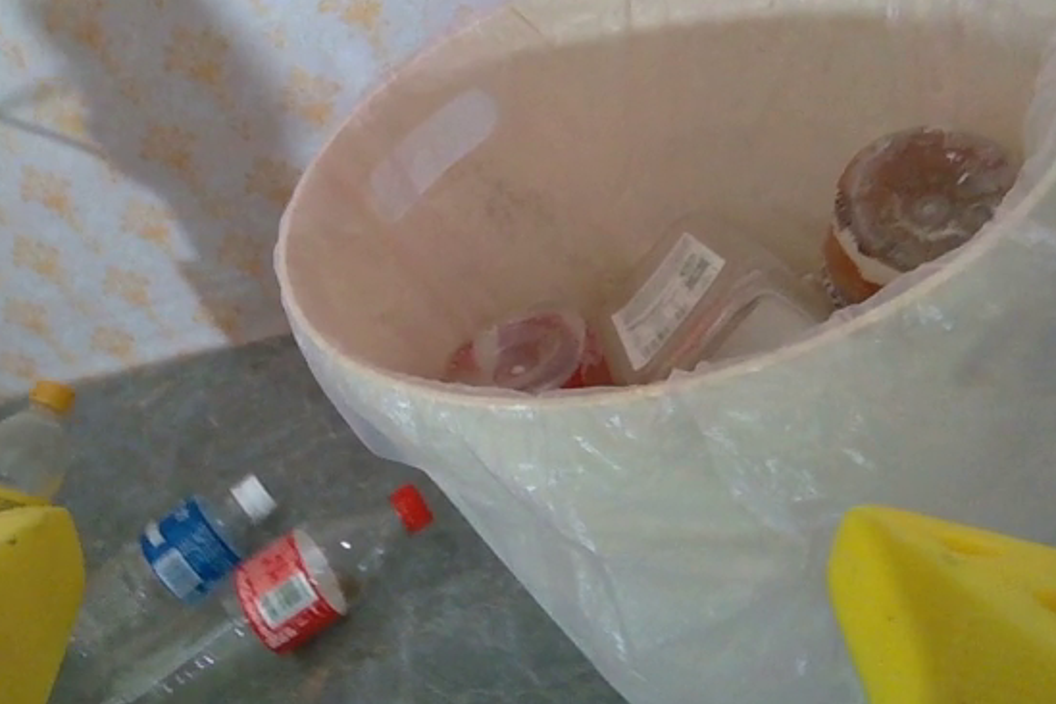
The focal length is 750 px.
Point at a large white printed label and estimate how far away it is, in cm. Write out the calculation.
Pixel: (647, 322)
Edges: (624, 347), (709, 248)
Size in the image = sqrt((709 - 624)^2 + (347 - 248)^2) = 130 px
Actual size ≈ 6.1 cm
Depth = focal length * actual size / size in the image = 750 * 6.1 / 130 = 35.2 cm
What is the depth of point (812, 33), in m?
0.32
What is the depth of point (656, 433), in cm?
15.4
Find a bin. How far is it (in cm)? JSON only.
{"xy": [716, 74], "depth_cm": 35.4}
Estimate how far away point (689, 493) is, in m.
0.16
